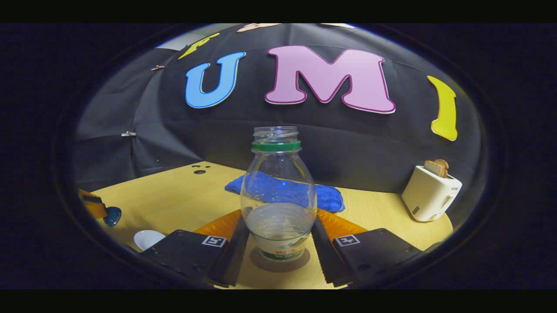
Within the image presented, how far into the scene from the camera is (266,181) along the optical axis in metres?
0.094

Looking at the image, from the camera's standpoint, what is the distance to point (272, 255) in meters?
0.111

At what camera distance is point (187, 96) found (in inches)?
15.33

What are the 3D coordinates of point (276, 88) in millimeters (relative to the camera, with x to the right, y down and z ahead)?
(-8, -264, 318)

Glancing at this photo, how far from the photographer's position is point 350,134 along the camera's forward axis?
1.076ft

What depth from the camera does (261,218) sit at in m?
0.095

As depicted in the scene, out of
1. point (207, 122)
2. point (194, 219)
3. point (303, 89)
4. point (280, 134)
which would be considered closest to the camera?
point (280, 134)

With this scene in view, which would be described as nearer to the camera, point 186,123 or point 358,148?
point 358,148

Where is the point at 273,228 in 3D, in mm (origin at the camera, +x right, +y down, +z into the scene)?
(-4, 55, 95)

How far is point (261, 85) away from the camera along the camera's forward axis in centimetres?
32.3

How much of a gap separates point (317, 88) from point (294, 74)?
82 millimetres

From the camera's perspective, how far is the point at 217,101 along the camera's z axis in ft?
1.282

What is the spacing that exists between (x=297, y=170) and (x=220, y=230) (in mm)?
86

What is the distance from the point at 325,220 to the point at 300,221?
1.31 inches

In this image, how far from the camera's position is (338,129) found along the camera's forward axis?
1.096ft

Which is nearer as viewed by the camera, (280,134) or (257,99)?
(280,134)

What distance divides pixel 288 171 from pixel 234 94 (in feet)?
1.378

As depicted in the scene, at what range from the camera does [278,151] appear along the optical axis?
9.0 cm

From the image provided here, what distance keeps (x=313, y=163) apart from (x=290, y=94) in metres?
0.257

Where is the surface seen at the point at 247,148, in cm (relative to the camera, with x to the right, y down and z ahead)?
(-11.3, -7.7, 46.9)

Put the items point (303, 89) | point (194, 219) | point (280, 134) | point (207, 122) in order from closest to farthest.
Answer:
1. point (280, 134)
2. point (194, 219)
3. point (303, 89)
4. point (207, 122)

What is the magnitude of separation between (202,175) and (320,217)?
450 millimetres

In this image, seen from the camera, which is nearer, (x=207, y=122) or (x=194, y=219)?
(x=194, y=219)
